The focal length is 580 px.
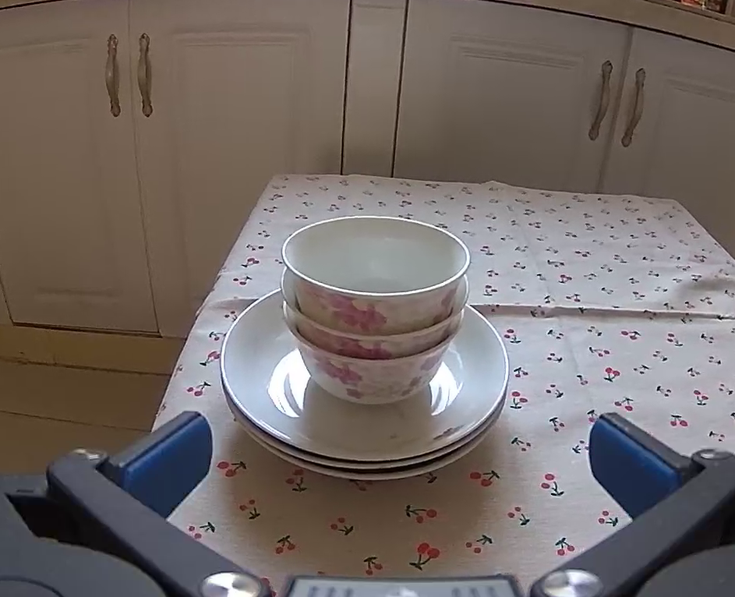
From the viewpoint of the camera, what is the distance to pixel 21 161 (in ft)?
3.101

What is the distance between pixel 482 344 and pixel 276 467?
158 mm

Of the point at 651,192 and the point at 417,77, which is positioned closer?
the point at 417,77

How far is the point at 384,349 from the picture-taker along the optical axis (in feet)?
1.007

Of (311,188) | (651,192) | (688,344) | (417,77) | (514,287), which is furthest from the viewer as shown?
(651,192)

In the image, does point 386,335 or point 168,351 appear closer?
point 386,335

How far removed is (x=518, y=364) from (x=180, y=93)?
0.744m

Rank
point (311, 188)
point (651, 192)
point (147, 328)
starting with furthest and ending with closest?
point (147, 328)
point (651, 192)
point (311, 188)

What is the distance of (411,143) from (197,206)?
393 mm

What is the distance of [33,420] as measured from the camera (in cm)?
105.6

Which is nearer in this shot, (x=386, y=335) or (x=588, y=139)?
(x=386, y=335)

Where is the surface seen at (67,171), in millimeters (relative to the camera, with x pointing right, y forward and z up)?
(-561, 960, 231)

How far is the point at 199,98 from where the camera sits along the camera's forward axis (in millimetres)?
899

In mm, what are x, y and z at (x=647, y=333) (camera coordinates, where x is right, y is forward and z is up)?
(243, 464, -32)

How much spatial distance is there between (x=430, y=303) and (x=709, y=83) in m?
0.892

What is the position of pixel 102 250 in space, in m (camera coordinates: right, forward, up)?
(-0.518, 1.049, 0.090)

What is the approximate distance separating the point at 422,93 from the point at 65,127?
2.084 ft

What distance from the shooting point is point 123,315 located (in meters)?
1.129

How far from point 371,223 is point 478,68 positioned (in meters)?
0.620

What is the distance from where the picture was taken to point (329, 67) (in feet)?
2.876

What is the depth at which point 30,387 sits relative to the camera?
1129mm

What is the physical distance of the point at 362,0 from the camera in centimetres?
81.6

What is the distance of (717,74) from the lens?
849mm
